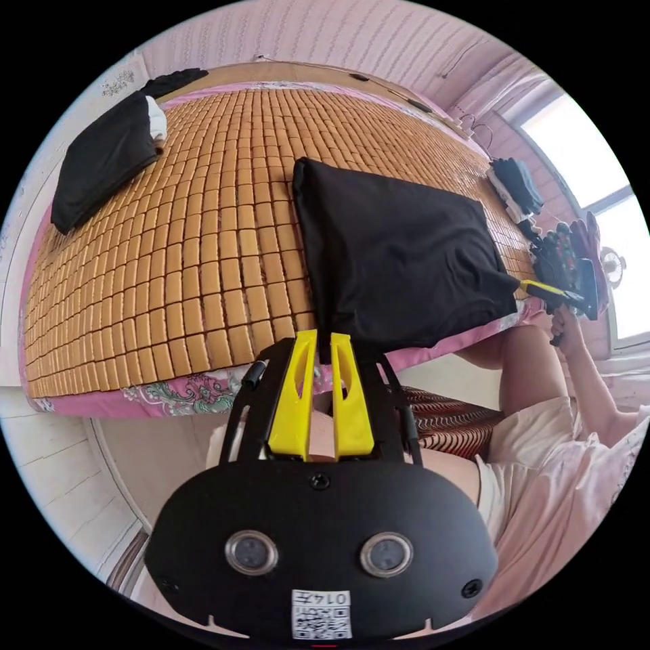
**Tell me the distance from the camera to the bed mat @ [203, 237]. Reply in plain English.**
Looking through the camera, the bed mat @ [203, 237] is about 17.8 cm away.

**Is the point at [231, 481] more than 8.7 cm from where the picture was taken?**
no

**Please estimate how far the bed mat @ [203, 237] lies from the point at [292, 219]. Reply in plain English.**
The Euclidean distance from the bed mat @ [203, 237] to the point at [292, 219] measures 11.0 cm.

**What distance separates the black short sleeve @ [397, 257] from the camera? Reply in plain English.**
The estimated depth of the black short sleeve @ [397, 257] from the camera is 23.6 cm.

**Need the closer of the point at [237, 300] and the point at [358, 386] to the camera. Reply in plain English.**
In this photo, of the point at [237, 300] and the point at [358, 386], the one closer to the camera is the point at [358, 386].

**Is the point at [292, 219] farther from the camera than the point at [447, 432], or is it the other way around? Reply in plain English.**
Looking at the point at [292, 219] and the point at [447, 432], the one further back is the point at [447, 432].

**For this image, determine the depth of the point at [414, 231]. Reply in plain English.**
The camera's distance to the point at [414, 231] comes out to 25.4 cm.

